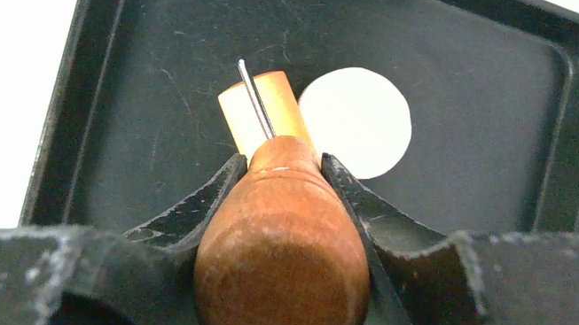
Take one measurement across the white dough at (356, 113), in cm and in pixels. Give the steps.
Physical size ~ 7.2 cm
Edge pixels: (338, 70), (382, 174)
Size in pixels = sqrt((382 - 338)**2 + (174 - 70)**2) = 113 px
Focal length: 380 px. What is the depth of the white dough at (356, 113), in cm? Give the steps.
Depth = focal length * physical size / size in pixels = 380 * 7.2 / 113 = 24.2 cm
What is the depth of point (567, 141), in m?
0.275
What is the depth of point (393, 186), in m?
0.257
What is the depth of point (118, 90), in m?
0.222
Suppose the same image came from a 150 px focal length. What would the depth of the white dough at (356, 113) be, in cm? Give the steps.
Depth = focal length * physical size / size in pixels = 150 * 7.2 / 113 = 9.6 cm
